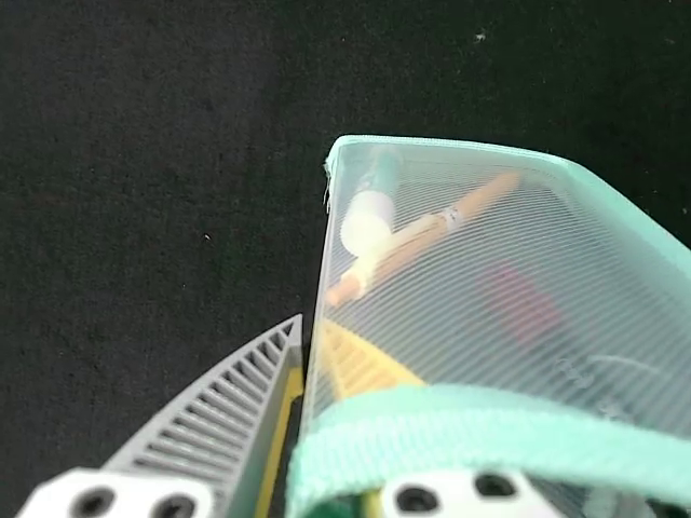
[request] What's the camera depth reading for the spot at pixel (236, 84)?
[reply] 25.8 centimeters
[request] How far is it from the spot at pixel (222, 270) over to the spot at pixel (171, 312)?
[reply] 3.5 centimeters
[request] what is distance of the spot at pixel (628, 100) to the camera
[reply] 23.7 centimeters
[request] Tell me how far into the scene the spot at pixel (125, 158) sits, measured from the camera.
[reply] 26.3 centimeters
[request] Distance between the spot at pixel (628, 100) and the spot at pixel (236, 84) please
[reply] 19.6 centimeters
[request] the depth at the spot at pixel (594, 28)?
[reply] 24.0 centimeters
[request] What distance is there between the spot at pixel (642, 188) and the spot at pixel (125, 158)?
[reply] 26.3 centimeters
[request] Guess how far the spot at pixel (222, 270) is from the lens.
[reply] 25.4 centimeters
